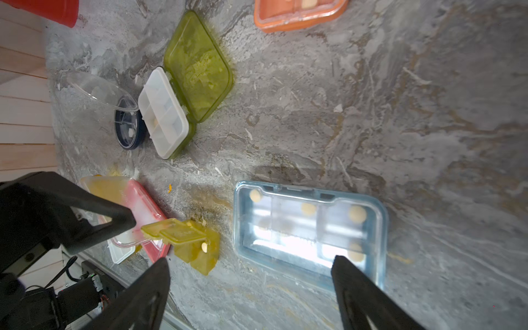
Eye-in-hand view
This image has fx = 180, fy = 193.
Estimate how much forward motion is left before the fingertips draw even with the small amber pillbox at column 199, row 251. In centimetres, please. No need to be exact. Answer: 8cm more.
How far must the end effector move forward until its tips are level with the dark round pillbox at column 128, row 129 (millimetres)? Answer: Something like 196mm.
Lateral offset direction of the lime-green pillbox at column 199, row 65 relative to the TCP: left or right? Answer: It's left for the lime-green pillbox at column 199, row 65.
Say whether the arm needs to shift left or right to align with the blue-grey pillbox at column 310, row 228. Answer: That's right.
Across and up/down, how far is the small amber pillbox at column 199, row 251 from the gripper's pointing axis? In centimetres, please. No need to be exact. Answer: Move 6cm left and 9cm down.
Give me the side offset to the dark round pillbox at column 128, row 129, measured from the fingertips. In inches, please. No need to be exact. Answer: Maybe 7in left.
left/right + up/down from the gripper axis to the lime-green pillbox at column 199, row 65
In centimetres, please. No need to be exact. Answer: It's 6cm left and 9cm up in the gripper's frame.
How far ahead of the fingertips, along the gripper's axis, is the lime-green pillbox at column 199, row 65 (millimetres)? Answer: Approx. 169mm.
